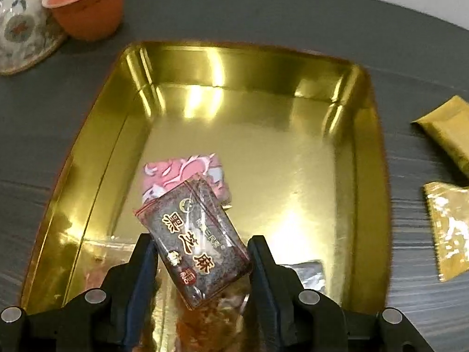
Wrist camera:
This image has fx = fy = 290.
[request] How far from the camera would you say the gold tin tray at pixel (363, 140) is? I need it in metres.
[reply] roughly 0.169 meters
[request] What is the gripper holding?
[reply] a small wrapped snack pack
[request] From end to end, how long is the dark brown sesame snack pack at pixel (193, 241)? I need it in metres.
[reply] roughly 0.045 meters
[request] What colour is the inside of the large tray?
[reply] shiny gold
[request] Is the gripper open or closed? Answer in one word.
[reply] closed
[request] Jaw opening for the dark brown sesame snack pack at pixel (193, 241)? I need it in metres.
[reply] roughly 0.031 meters
[request] What is the depth value of the dark brown sesame snack pack at pixel (193, 241)? I need it in metres.
[reply] roughly 0.109 meters
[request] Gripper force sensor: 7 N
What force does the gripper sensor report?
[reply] 7 N
